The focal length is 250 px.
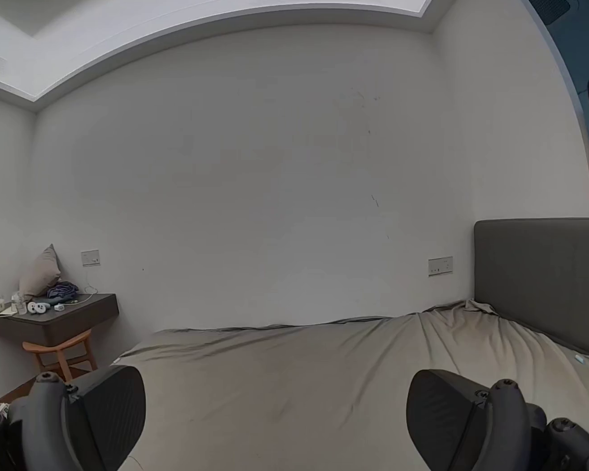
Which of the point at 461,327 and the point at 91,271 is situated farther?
the point at 91,271

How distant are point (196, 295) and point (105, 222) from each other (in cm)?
77.3

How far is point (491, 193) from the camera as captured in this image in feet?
3.842

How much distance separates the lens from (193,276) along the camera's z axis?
1.333m

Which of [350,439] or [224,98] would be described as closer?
[350,439]

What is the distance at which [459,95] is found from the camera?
126.6 centimetres

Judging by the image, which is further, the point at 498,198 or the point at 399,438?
the point at 498,198

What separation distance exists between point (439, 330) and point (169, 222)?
1522 mm

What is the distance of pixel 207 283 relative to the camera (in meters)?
1.335

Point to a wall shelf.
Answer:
(52, 314)

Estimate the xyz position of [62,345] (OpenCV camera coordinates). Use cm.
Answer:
(-111.1, 51.4, 80.1)

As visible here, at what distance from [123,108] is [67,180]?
2.154ft

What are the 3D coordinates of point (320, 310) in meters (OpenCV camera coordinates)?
(0.147, 0.405, 1.344)

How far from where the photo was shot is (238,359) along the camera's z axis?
97.8cm

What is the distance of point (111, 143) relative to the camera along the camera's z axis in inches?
51.56

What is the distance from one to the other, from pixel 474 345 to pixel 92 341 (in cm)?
227.6

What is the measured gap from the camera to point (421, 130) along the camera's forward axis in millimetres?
1320

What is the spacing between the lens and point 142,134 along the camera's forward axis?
4.304 feet
